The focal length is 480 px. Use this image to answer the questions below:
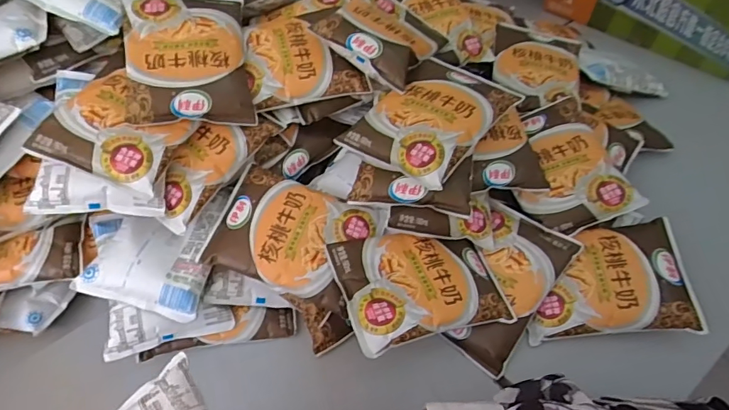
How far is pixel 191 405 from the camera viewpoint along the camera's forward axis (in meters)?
0.262

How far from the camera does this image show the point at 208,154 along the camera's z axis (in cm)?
39.7

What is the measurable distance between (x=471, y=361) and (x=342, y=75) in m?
0.268

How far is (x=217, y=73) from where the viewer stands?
39.2 centimetres

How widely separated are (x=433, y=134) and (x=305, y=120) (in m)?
0.131

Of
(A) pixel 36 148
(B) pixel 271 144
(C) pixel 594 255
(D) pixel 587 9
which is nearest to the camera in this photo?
(A) pixel 36 148

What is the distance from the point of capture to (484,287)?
388 mm

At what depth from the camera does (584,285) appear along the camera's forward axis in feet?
1.283

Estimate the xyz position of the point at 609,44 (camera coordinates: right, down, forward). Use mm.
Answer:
(368, -242, 725)

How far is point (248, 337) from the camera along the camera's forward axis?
409 millimetres

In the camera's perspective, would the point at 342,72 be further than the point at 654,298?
Yes

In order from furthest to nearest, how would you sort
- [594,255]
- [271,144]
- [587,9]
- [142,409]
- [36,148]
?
[587,9]
[271,144]
[594,255]
[36,148]
[142,409]

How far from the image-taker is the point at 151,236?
1.300ft

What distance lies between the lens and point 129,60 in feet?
1.252

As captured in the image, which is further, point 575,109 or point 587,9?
point 587,9

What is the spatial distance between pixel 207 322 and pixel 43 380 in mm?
146

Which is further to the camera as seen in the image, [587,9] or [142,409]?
[587,9]

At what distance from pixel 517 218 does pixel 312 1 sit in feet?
0.938

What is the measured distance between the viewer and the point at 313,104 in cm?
44.1

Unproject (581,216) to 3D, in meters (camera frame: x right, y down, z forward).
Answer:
(0.188, 0.010, 0.417)

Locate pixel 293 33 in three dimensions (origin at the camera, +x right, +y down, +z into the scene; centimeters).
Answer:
(-6.5, -15.5, 43.5)

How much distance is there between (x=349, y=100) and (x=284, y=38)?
8.0 centimetres

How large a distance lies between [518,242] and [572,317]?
7.2 centimetres
